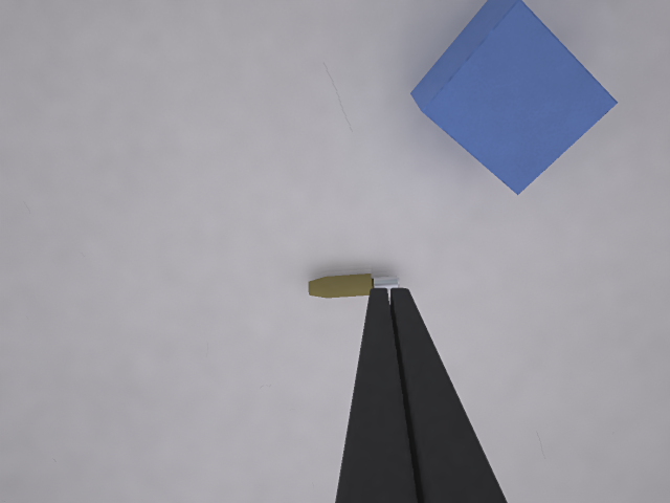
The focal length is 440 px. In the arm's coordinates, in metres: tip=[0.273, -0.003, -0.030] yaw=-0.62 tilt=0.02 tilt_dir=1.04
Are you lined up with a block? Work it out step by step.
Block: pixel (511, 93)
Going straight down, the gripper lands at: (378, 214)
Gap right in the picture ≈ 0.033 m
Gap up in the picture ≈ 0.048 m
Picture right, in the arm's axes = (cos(yaw), sin(yaw)) = (cos(-0.62), sin(-0.62)) = (0.814, -0.581)
Picture up, in the arm's axes = (-sin(yaw), cos(yaw)) = (0.581, 0.814)
Move = gap right × picture right + gap up × picture up = 0.033 × (0.814, -0.581) + 0.048 × (0.581, 0.814) = (0.055, 0.020) m
Target = tip + move = (0.273, -0.003) + (0.055, 0.020) = (0.328, 0.017) m
Length of the move = √(0.055² + 0.020²) = 0.059 m
Lined up (within 0.02 m)? 0.059 ≥ 0.02, so no
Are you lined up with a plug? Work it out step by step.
Plug: pixel (350, 285)
Going straight down, the gripper lands at: (378, 214)
Gap right in the picture ≈ -0.010 m
Gap up in the picture ≈ -0.027 m
Picture right, in the arm's axes = (cos(yaw), sin(yaw)) = (cos(-0.62), sin(-0.62)) = (0.814, -0.581)
Picture up, in the arm's axes = (-sin(yaw), cos(yaw)) = (0.581, 0.814)
Move = gap right × picture right + gap up × picture up = -0.010 × (0.814, -0.581) + (-0.027) × (0.581, 0.814) = (-0.024, -0.016) m
Target = tip + move = (0.273, -0.003) + (-0.024, -0.016) = (0.249, -0.019) m
Length of the move = √((-0.024)² + (-0.016)²) = 0.029 m
Lined up (within 0.02 m)? 0.029 ≥ 0.02, so no
